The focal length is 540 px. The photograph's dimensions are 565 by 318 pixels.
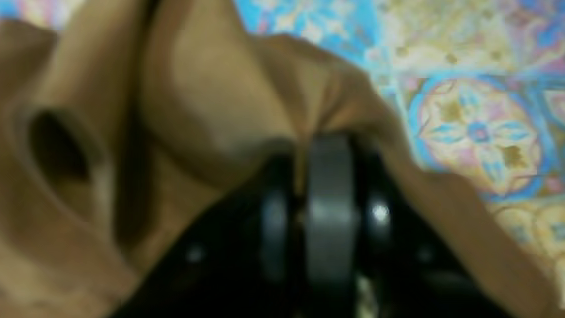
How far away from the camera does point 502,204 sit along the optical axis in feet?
0.986

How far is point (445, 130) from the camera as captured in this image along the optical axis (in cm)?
31.8

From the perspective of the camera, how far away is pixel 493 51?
35.5cm

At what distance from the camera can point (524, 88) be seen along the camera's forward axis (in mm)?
345

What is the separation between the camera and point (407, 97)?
323mm

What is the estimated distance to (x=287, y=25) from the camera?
0.330 m

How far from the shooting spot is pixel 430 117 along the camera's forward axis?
0.320 m

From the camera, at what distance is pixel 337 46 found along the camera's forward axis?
1.085 feet

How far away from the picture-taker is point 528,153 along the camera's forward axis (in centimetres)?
32.1
